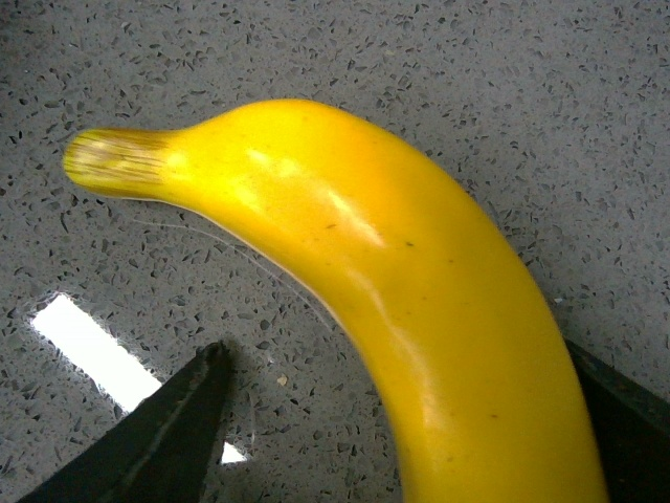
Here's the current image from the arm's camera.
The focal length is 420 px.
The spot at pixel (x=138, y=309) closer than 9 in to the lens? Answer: yes
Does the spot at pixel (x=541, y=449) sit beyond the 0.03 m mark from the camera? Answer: yes
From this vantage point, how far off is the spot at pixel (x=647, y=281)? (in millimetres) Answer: 119
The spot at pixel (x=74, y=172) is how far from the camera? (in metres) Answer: 0.098
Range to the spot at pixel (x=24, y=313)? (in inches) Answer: 4.1
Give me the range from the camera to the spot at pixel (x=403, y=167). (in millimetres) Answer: 81
